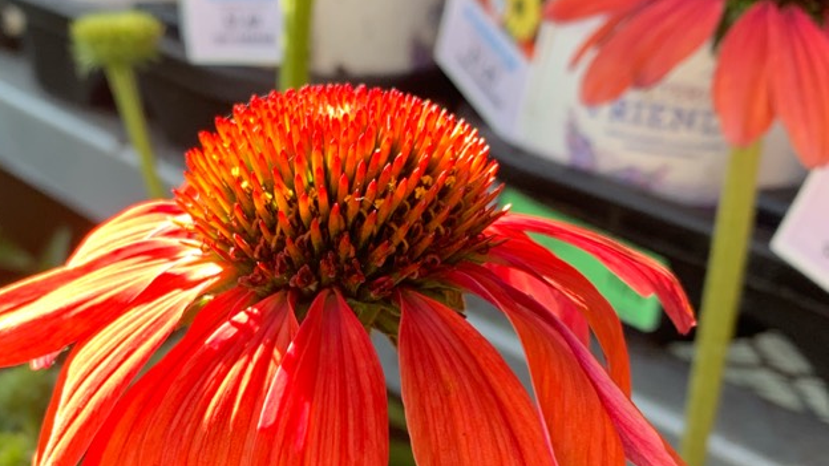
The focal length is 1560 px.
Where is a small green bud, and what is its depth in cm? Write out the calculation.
Position in the image: (114, 39)
Endpoints: (72, 44), (164, 32)
Size in pixels = sqrt((164 - 72)^2 + (44 - 32)^2) = 93 px
Physical size ≈ 1.7 cm
Distance = focal length * physical size / size in pixels = 1560 * 1.7 / 93 = 28.5 cm
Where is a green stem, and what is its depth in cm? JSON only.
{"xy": [699, 412], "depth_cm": 23.5}
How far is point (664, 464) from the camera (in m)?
0.16
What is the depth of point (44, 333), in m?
0.17
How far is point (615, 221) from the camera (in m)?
0.26
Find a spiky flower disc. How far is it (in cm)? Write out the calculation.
Position in the image: (340, 191)
Endpoints: (176, 194), (497, 189)
Size in pixels = sqrt((497 - 176)^2 + (194 - 189)^2) = 321 px
Physical size ≈ 3.7 cm
Distance = focal length * physical size / size in pixels = 1560 * 3.7 / 321 = 18.0 cm
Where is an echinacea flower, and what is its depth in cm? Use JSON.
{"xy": [311, 365], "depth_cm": 16.5}
